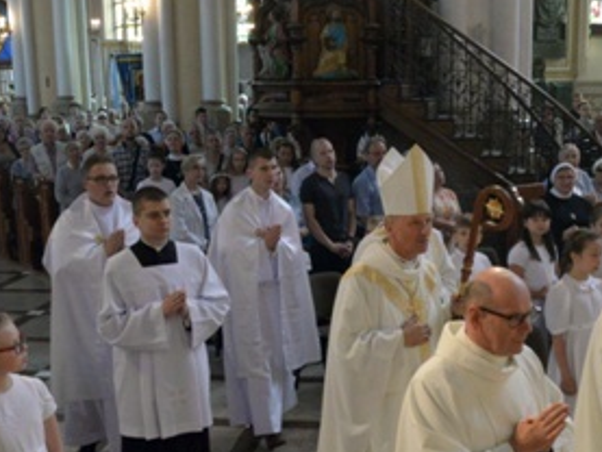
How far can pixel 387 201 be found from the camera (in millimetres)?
4533

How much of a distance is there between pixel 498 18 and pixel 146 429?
29.6 ft

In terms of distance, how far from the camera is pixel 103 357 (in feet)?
20.9

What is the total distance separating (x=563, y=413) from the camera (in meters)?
2.75

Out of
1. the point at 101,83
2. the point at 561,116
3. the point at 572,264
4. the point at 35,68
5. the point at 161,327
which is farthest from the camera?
the point at 101,83

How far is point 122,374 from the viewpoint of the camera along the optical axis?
4986 millimetres

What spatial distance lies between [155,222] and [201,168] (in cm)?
346

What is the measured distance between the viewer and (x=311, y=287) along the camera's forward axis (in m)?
8.24

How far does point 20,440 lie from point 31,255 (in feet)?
29.7

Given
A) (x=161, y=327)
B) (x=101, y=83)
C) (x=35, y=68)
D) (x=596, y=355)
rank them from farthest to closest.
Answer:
(x=101, y=83) → (x=35, y=68) → (x=161, y=327) → (x=596, y=355)

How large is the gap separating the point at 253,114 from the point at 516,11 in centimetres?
355

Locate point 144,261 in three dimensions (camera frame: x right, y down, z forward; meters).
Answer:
(-0.79, 0.19, 5.08)

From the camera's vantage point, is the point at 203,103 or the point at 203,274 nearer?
the point at 203,274

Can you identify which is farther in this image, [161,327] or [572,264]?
[572,264]

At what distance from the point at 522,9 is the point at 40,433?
10.2 m

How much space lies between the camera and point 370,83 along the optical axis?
38.6 ft

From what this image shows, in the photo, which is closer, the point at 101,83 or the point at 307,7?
the point at 307,7

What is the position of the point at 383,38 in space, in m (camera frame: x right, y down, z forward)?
(1.01, -2.26, 12.17)

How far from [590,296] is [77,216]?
3.22m

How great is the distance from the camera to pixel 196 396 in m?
5.02

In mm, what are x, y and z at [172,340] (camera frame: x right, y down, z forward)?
(-643, 578, 5017)

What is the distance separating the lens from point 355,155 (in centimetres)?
1259

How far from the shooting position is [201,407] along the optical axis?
16.5 ft
